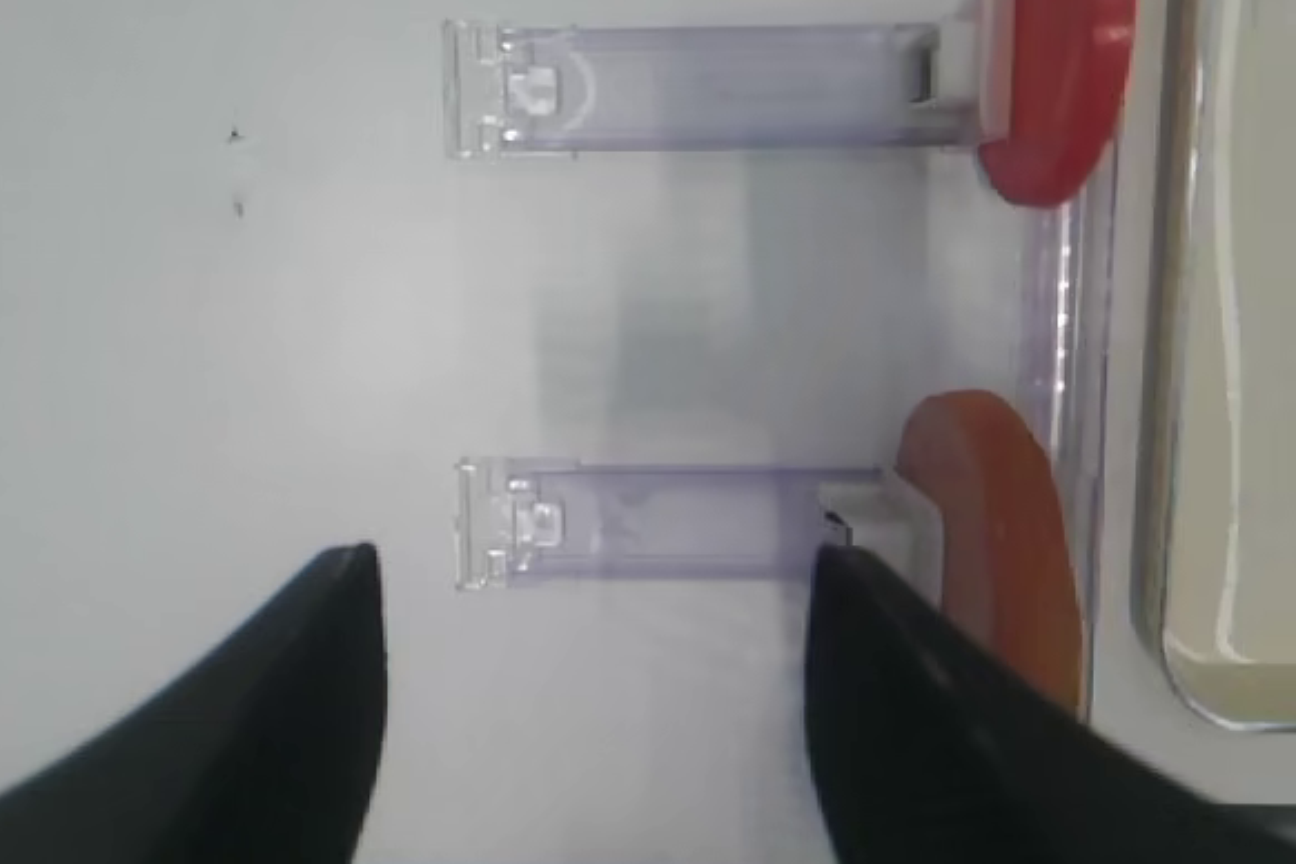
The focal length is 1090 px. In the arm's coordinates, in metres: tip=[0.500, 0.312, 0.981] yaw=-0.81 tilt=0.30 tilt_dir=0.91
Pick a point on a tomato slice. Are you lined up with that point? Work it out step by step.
Tomato slice: pixel (1054, 32)
Going straight down, the gripper lands at: (620, 376)
Error right in the image ≈ 0.100 m
Error up in the image ≈ 0.086 m
Image right, in the arm's axes = (cos(yaw), sin(yaw)) = (cos(-0.81), sin(-0.81)) = (0.689, -0.724)
Image up, in the arm's axes = (-sin(yaw), cos(yaw)) = (0.724, 0.689)
Move = error right × image right + error up × image up = 0.100 × (0.689, -0.724) + 0.086 × (0.724, 0.689) = (0.131, -0.013) m
Goal = tip + move = (0.500, 0.312) + (0.131, -0.013) = (0.631, 0.299) m
Distance to move = √(0.131² + (-0.013)²) = 0.132 m
Lined up (within 0.02 m)? 0.132 ≥ 0.02, so no
